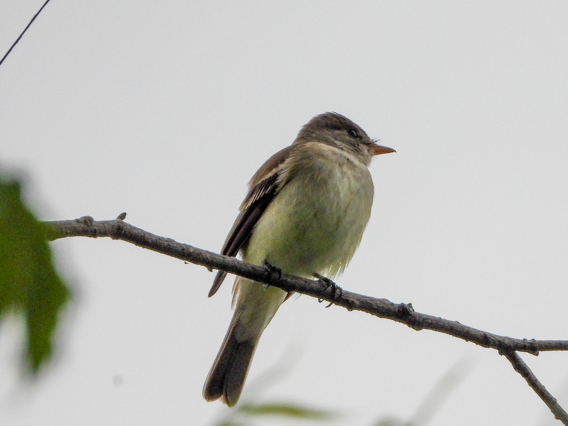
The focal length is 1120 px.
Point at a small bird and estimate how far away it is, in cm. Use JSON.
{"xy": [292, 231], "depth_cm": 43.7}
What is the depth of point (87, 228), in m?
0.309
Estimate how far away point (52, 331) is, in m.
0.199
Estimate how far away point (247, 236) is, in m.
0.459
